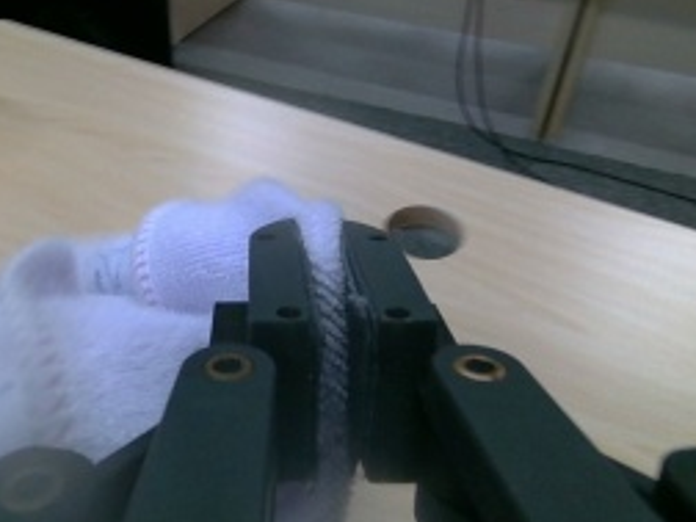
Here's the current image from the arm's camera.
Could you estimate how far the spot at pixel (360,98) is from the camera?
A. 784 millimeters B. 1621 millimeters
Answer: B. 1621 millimeters
what is distance between the spot at pixel (655,412) and the spot at pixel (517,501)
A. 198 millimeters B. 292 millimeters C. 134 millimeters
Answer: B. 292 millimeters
The spot at pixel (636,205) or the spot at pixel (655,412): which one is nearer the camera?
A. the spot at pixel (636,205) B. the spot at pixel (655,412)
Answer: B. the spot at pixel (655,412)
If I'm looking through this camera, how far away is the spot at pixel (542,255)?
A. 381 millimeters B. 264 millimeters C. 183 millimeters
Answer: A. 381 millimeters
